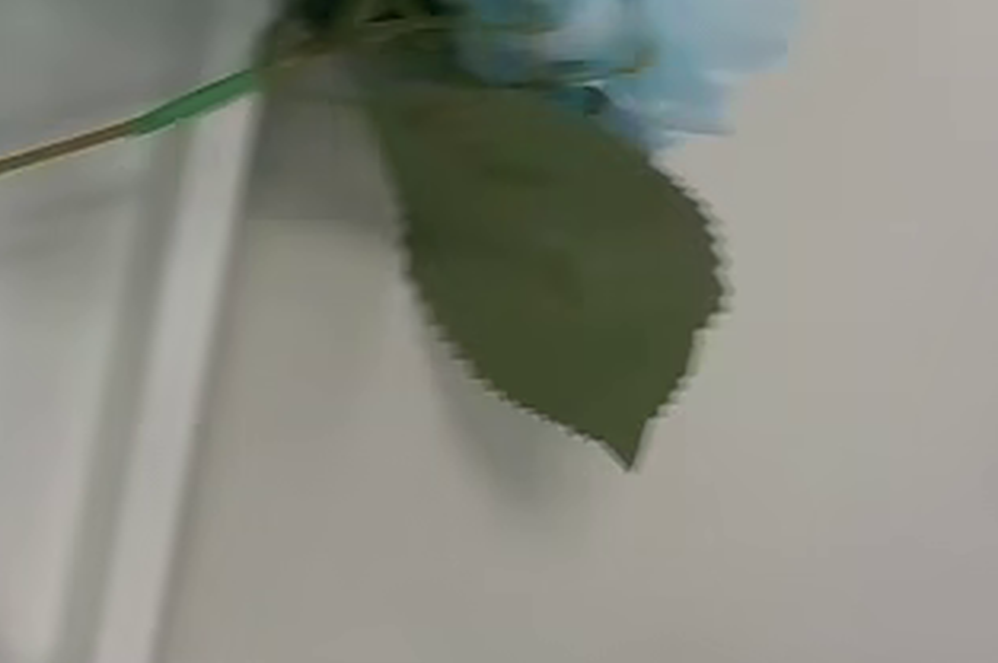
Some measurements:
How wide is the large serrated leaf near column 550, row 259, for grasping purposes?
The large serrated leaf near column 550, row 259: about 88 millimeters.
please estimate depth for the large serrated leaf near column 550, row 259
I'd say 309 millimeters.
